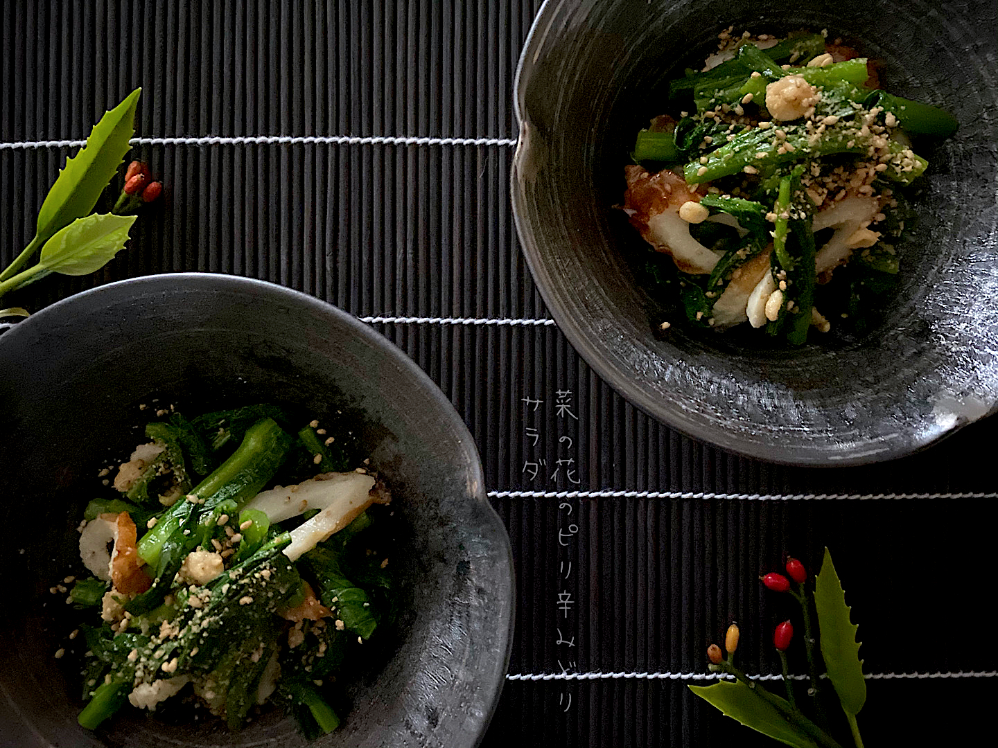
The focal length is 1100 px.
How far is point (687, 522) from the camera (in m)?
0.361
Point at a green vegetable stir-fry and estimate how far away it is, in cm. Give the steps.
Pixel: (778, 185)
Edges: (692, 322), (856, 56)
Apparent size = √((856 − 692)² + (322 − 56)²) = 312 px
True size ≈ 8.9 cm
Distance = focal length × true size ÷ apparent size = 1100 × 8.9 ÷ 312 = 31.4 cm
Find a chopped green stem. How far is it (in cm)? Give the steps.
Pixel: (771, 152)
Edges: (683, 167), (859, 138)
Apparent size = √((859 − 683)² + (167 − 138)²) = 178 px
True size ≈ 4.9 cm
Distance = focal length × true size ÷ apparent size = 1100 × 4.9 ÷ 178 = 30.3 cm
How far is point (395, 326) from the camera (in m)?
0.359
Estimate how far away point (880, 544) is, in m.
0.362
